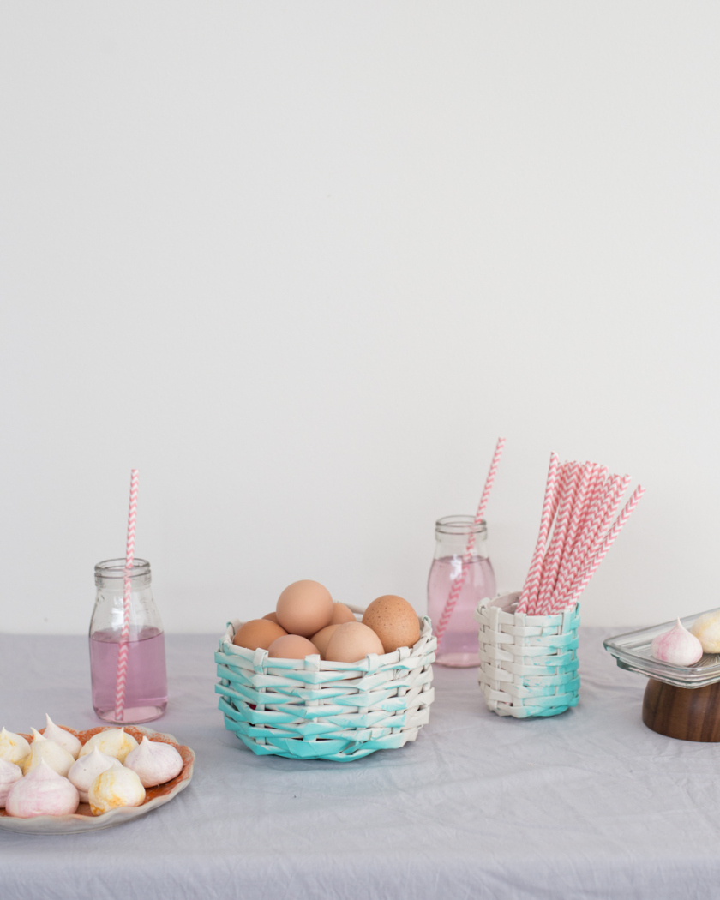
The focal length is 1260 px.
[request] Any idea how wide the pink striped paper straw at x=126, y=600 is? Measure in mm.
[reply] Approximately 6 mm
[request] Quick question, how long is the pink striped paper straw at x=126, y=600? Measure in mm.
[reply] Approximately 219 mm
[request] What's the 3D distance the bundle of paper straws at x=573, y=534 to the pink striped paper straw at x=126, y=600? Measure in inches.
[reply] Approximately 15.8 in
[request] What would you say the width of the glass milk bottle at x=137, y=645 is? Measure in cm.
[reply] Approximately 6.6 cm
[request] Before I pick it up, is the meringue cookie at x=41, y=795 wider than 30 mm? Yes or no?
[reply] Yes
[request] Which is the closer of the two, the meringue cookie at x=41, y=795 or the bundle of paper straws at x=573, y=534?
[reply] The meringue cookie
